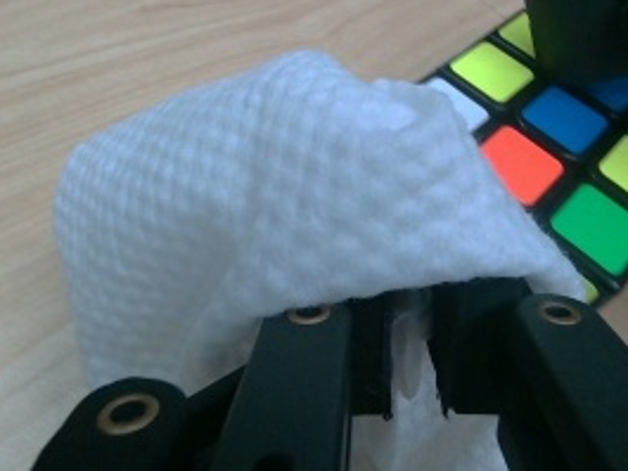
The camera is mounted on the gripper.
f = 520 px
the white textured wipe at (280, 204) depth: 7.3 cm.
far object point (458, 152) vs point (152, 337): Point (152, 337).
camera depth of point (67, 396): 12.5 cm.
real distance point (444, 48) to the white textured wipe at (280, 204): 15.2 cm.
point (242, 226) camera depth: 7.6 cm.
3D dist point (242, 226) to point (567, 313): 4.7 cm.
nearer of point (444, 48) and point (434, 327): Point (434, 327).
